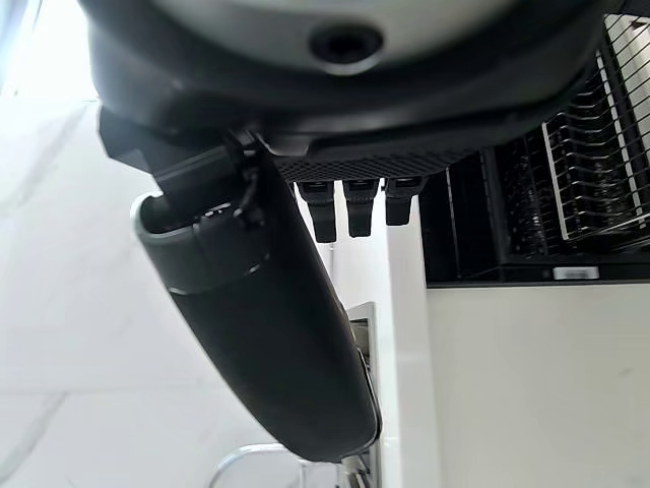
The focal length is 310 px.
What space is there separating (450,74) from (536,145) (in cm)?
45.1

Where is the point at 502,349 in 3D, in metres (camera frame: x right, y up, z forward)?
(0.195, -0.102, 0.336)

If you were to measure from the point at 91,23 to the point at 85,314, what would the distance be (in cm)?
86.1

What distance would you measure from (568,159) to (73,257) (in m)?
0.99

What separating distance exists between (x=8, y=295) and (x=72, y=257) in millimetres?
160

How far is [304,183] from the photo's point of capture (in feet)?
0.42

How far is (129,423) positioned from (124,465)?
0.08m

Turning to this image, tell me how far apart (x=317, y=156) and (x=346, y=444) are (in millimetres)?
68

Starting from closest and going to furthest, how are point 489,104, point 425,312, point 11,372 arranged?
point 489,104
point 425,312
point 11,372

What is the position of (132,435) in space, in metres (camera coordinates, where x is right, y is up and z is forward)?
(-0.414, -0.387, 0.661)

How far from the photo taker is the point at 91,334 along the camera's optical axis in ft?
2.28

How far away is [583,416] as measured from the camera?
32.6 centimetres

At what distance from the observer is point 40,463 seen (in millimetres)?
632

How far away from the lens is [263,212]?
0.06 m

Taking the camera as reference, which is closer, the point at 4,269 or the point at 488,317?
the point at 488,317

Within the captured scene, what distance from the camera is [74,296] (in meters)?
0.71

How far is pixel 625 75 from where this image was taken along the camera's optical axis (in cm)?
40.9

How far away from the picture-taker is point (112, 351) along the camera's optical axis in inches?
27.23

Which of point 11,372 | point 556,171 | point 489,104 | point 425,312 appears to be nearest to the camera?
point 489,104

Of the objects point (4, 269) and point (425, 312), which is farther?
point (4, 269)

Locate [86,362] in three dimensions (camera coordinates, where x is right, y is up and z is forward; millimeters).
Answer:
(-530, -237, 682)

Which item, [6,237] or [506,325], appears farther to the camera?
[6,237]

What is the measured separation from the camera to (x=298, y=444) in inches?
2.84
